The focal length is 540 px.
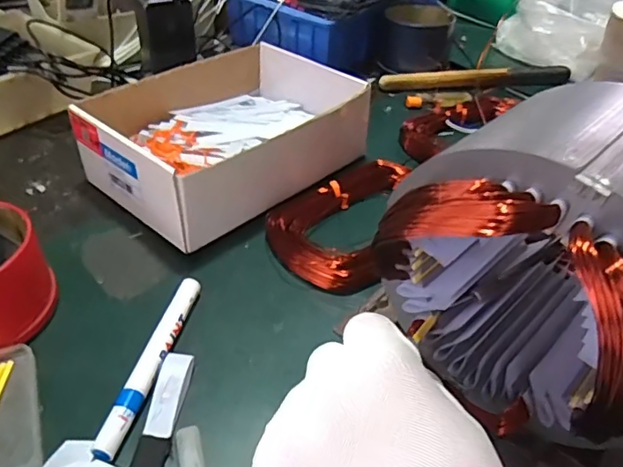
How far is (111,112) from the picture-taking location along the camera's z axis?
529 millimetres

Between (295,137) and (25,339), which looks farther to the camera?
(295,137)

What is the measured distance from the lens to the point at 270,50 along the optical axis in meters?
0.62

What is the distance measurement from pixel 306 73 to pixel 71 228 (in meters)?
0.30

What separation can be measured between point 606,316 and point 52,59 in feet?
1.98

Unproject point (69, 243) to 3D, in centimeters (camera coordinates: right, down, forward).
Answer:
(-20.6, 0.9, 46.1)

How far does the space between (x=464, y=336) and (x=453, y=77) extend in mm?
525

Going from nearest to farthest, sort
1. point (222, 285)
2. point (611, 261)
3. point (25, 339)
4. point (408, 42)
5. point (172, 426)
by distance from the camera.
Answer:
point (611, 261) < point (172, 426) < point (25, 339) < point (222, 285) < point (408, 42)

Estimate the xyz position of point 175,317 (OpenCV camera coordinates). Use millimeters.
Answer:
(-99, 61, 395)

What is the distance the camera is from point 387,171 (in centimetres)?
55.2

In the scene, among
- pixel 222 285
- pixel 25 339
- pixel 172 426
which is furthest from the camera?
pixel 222 285

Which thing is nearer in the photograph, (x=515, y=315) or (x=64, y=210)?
(x=515, y=315)

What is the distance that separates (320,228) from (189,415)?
0.23 m

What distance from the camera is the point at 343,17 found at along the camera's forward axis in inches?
27.16

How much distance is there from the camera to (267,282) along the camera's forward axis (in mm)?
441

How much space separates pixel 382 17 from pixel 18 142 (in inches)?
19.55

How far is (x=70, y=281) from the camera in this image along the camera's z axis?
0.43 metres

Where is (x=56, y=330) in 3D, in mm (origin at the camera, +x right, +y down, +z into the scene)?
(-184, 70, 391)

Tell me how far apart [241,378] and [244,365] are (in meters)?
0.01

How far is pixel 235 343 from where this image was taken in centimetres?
39.1

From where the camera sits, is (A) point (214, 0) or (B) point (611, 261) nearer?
(B) point (611, 261)

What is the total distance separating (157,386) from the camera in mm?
351

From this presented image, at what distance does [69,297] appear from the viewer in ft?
1.37
